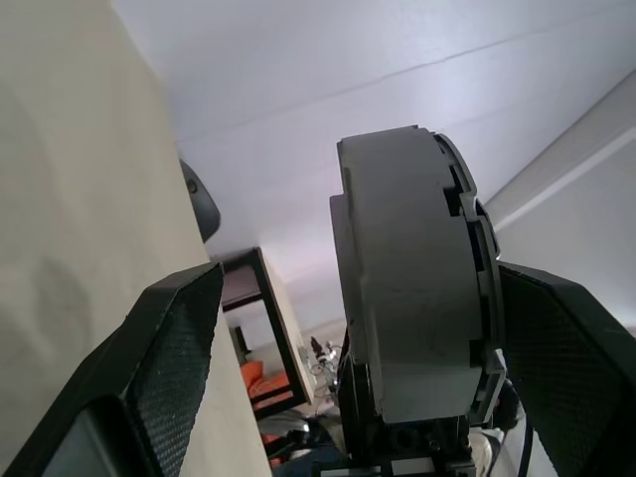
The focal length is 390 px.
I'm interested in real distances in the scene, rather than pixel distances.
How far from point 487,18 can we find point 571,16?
23.6 centimetres

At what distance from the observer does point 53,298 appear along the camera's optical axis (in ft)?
0.664

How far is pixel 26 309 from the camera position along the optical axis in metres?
0.181

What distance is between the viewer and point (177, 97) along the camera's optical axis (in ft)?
2.535

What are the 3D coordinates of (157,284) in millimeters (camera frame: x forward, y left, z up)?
(80, 32, -9)

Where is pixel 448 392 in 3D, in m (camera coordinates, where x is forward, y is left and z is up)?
(0.095, -0.032, -0.037)

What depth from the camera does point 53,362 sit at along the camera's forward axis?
0.609ft

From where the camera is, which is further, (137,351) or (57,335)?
(57,335)

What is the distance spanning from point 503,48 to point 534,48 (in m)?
0.100

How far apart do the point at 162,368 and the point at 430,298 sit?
0.181 ft

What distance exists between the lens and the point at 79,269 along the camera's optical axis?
0.238 metres

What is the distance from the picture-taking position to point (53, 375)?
183 mm

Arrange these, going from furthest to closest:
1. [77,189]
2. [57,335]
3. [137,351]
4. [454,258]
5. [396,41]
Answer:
[396,41]
[77,189]
[57,335]
[454,258]
[137,351]

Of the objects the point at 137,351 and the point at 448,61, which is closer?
the point at 137,351

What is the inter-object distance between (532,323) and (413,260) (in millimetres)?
26

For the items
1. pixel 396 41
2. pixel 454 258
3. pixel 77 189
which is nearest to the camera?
pixel 454 258

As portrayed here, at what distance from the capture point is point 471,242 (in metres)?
0.092

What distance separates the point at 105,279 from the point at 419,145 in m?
0.239

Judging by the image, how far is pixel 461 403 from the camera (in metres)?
0.099

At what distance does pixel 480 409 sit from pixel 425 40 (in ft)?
2.967

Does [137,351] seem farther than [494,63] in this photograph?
No

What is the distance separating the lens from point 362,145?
0.366 ft

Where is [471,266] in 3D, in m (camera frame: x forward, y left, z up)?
(0.087, -0.035, -0.005)
